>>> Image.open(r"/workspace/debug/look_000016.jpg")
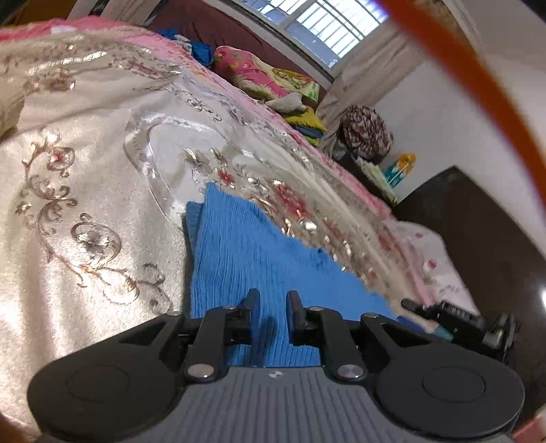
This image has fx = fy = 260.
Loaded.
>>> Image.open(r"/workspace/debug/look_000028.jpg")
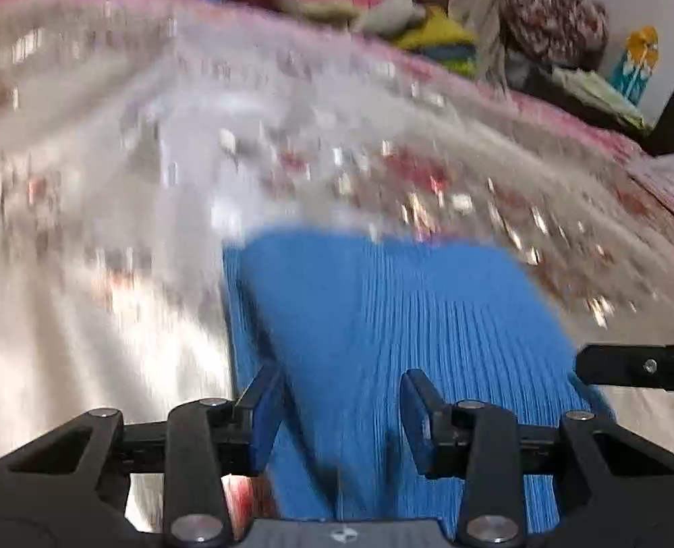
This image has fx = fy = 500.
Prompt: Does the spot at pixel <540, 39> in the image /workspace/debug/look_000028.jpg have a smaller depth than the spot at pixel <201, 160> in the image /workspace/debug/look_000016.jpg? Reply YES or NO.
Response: NO

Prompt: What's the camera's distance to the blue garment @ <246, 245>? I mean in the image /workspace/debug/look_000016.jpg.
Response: 21.8 centimetres

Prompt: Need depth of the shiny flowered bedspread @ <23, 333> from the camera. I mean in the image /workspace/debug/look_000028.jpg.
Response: 20.1 centimetres

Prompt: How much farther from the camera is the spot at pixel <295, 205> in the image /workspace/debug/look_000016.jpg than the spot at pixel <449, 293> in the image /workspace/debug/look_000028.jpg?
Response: 22.3 centimetres

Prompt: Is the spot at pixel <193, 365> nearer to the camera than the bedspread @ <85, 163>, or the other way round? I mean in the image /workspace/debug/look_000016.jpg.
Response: the spot at pixel <193, 365>

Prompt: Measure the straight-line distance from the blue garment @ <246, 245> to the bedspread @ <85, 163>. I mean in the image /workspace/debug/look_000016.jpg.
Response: 16.7 centimetres

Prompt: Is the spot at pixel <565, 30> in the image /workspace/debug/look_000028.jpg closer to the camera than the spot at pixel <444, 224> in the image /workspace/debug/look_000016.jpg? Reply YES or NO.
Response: NO

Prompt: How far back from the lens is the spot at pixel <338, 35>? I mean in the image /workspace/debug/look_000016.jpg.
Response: 181.0 centimetres

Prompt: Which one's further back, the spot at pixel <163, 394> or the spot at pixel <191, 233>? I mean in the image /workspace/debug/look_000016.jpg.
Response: the spot at pixel <191, 233>

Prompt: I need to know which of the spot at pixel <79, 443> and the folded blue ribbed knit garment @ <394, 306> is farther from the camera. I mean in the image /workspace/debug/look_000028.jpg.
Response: the folded blue ribbed knit garment @ <394, 306>

